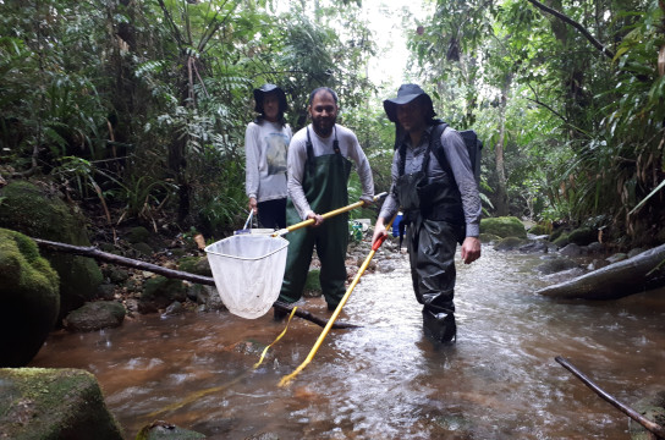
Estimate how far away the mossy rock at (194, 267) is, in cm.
474.2
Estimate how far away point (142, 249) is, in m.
5.18
